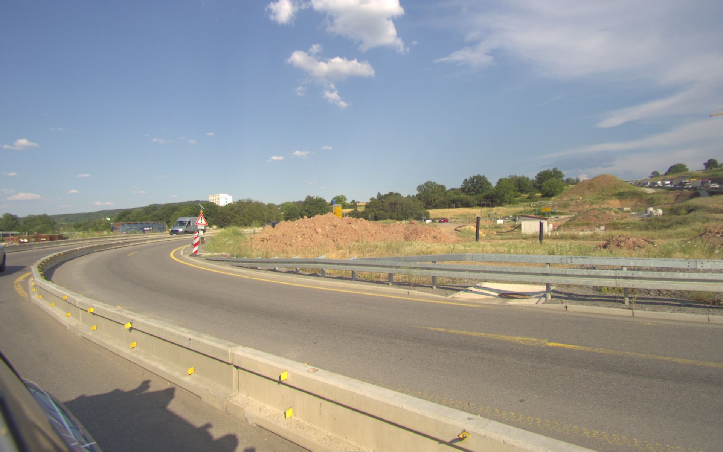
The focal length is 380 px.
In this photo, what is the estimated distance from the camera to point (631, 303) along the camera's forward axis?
7.11m

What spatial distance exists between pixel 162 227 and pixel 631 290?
5903 centimetres

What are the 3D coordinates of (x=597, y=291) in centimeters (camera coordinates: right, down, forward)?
(571, 154, 888)

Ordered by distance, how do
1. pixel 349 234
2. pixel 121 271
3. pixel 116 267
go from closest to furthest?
pixel 121 271
pixel 116 267
pixel 349 234

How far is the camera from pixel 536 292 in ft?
30.2

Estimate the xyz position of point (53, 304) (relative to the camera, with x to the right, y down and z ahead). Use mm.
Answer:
(-5597, 1441, 6955)

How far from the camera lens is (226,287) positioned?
34.6ft

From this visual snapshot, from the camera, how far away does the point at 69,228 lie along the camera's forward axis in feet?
118

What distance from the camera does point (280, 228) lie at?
123ft

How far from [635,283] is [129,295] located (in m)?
10.9

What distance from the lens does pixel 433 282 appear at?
11.1 metres

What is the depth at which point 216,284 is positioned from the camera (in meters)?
11.1

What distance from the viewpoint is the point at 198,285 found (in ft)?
36.4

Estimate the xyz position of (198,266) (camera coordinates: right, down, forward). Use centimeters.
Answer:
(-717, 186, 1713)

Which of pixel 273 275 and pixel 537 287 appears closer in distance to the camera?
pixel 537 287

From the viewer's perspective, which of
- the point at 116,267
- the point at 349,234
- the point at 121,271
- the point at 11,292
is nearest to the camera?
the point at 11,292

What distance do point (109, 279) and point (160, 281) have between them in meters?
2.36

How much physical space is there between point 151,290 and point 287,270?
5.54 meters

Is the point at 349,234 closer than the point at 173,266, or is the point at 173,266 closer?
the point at 173,266

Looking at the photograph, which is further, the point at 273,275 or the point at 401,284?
the point at 273,275

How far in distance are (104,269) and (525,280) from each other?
16.4 meters

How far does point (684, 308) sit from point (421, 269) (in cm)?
499

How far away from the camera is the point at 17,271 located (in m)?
15.1
